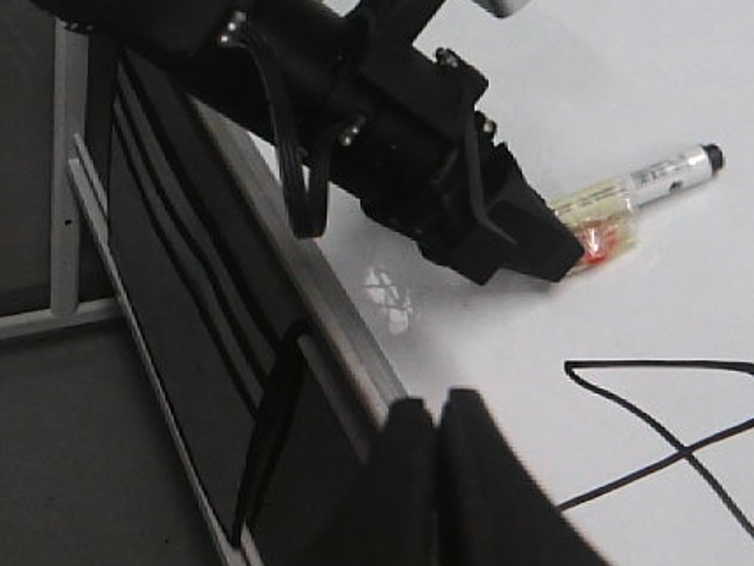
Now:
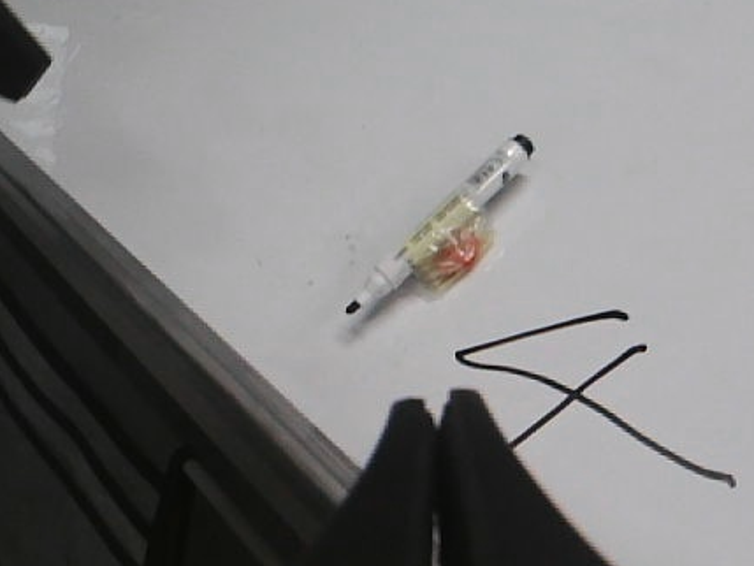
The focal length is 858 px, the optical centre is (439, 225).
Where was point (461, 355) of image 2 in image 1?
[570, 367]
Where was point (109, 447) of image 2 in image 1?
[235, 293]
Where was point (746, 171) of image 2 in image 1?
out of view
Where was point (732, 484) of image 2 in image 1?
out of view
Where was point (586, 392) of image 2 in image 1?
[698, 454]
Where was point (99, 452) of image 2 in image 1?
[227, 293]
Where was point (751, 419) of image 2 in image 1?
out of view
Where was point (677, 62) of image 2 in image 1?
out of view
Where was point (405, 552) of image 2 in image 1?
on the gripper
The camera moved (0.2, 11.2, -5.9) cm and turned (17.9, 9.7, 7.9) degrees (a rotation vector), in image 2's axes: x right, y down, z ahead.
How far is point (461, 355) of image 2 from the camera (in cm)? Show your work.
Match in image 1: (570, 367)
Lens distortion: small
Corrected for the turn = (570, 367) rotated by (-17.9, -9.7, -7.9) degrees = (469, 651)
Parallax in y = 651 - 355 = 296 px
Pixels from centre = 651 - 225 = 426 px
Depth = (focal length * move down - pixels from centre * move ahead) / parallax = (858 * 11.2 - 426 * (-5.9)) / 296 = (9609.6 - (-2513.4)) / 296 = 12123 / 296 = 41.0 cm
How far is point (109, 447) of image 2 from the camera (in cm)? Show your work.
Match in image 1: (235, 293)
Lens distortion: small
Corrected for the turn = (235, 293) rotated by (-17.9, -9.7, -7.9) degrees = (81, 636)
Parallax in y = 636 - 447 = 189 px
Pixels from centre = 636 - 225 = 411 px
Depth = (focal length * move down - pixels from centre * move ahead) / parallax = (858 * 11.2 - 411 * (-5.9)) / 189 = (9609.6 - (-2424.9)) / 189 = 12034.5 / 189 = 63.7 cm
